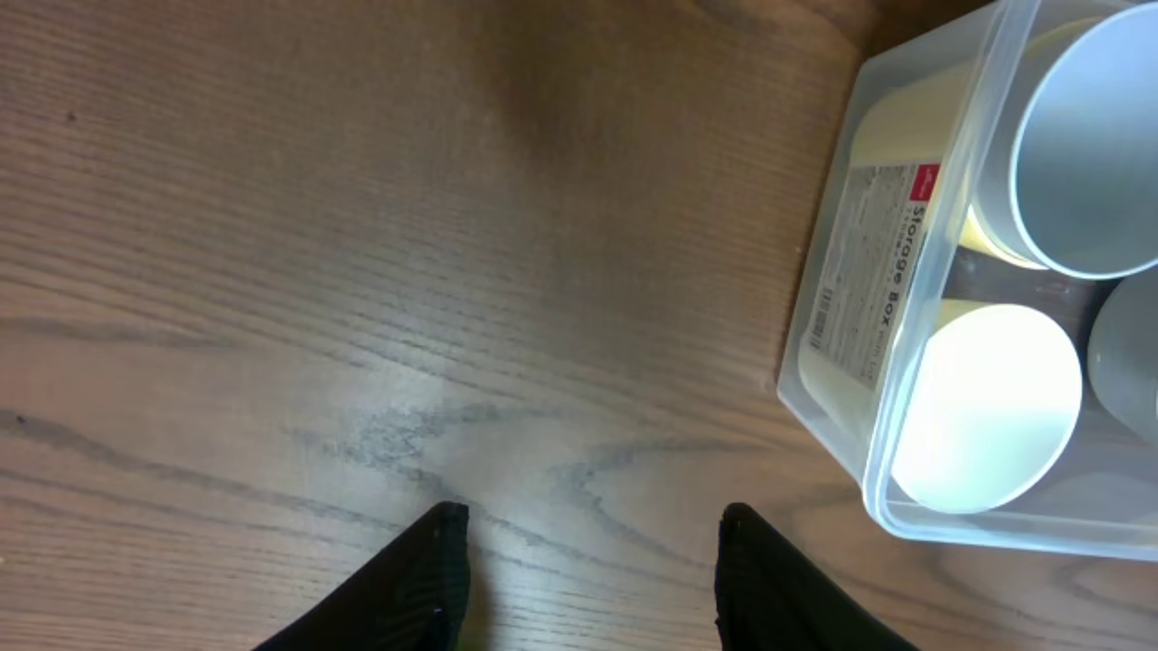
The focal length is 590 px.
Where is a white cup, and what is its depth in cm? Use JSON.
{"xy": [996, 405], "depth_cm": 20.5}
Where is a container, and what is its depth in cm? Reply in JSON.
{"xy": [911, 261], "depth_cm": 18.6}
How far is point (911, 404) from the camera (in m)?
0.200
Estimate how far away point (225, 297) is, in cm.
24.3
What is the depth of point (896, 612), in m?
0.342
